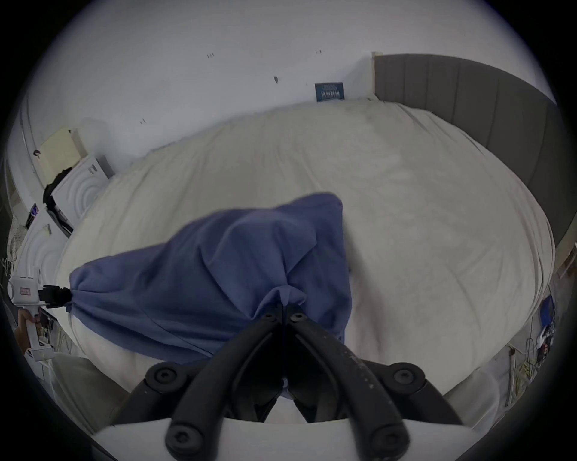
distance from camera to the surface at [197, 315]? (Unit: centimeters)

Around 13.2 centimeters.

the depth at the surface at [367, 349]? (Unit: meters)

Around 0.105 meters.

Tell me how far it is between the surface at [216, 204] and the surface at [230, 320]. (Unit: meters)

Around 0.189 meters.

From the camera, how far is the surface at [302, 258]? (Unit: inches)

Around 5.9 inches.

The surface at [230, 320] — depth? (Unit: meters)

Around 0.130 meters.

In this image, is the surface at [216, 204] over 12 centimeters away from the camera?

Yes.

